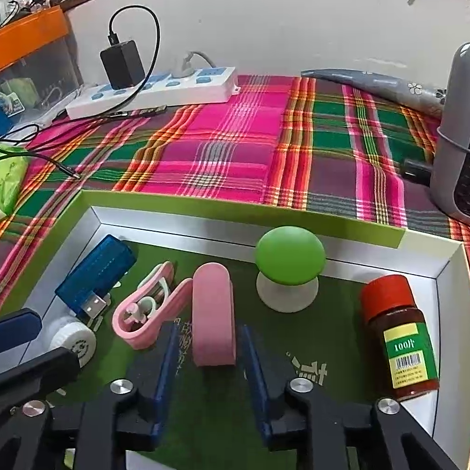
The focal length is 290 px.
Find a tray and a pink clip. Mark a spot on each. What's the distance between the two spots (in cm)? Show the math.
Tray: at (451, 299), depth ≈ 11.2 cm
Pink clip: at (213, 318), depth ≈ 12.7 cm
Gap across the image ≈ 12.4 cm
Depth gap = 12.7 - 11.2 = 1.5 cm
Distance = √(gap across the image² + depth gap²) = √(12.4² + 1.5²) = 12.5 cm
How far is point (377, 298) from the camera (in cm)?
11.3
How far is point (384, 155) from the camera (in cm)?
21.4
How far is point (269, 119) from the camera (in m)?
0.27
